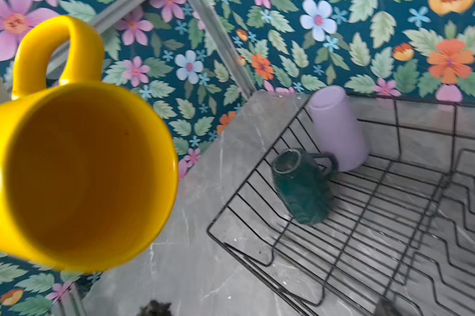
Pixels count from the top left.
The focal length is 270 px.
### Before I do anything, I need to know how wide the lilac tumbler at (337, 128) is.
Roughly 6.9 cm.

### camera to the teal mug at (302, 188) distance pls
Roughly 40.4 cm.

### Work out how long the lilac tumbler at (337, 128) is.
Roughly 14.5 cm.

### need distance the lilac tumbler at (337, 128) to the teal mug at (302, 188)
Roughly 11.4 cm.

